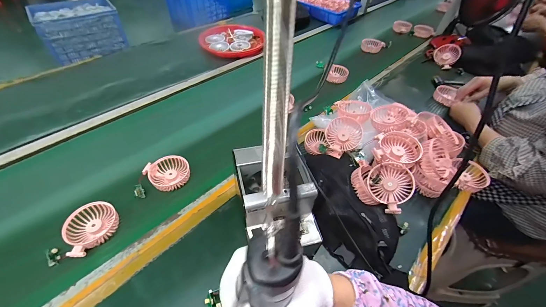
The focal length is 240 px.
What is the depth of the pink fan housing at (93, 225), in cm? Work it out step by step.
Endpoints: (65, 254), (119, 216)
Actual size ≈ 13.3 cm
Size in pixels = sqrt((119 - 65)^2 + (254 - 216)^2) = 66 px
Depth = focal length * actual size / size in pixels = 240 * 13.3 / 66 = 48.4 cm
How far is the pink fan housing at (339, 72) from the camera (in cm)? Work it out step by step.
Endpoints: (342, 65), (334, 83)
Actual size ≈ 7.3 cm
Size in pixels = sqrt((342 - 334)^2 + (83 - 65)^2) = 20 px
Depth = focal length * actual size / size in pixels = 240 * 7.3 / 20 = 87.6 cm
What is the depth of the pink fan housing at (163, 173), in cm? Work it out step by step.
Endpoints: (141, 173), (190, 173)
Actual size ≈ 11.5 cm
Size in pixels = 190 - 141 = 49 px
Depth = focal length * actual size / size in pixels = 240 * 11.5 / 49 = 56.3 cm
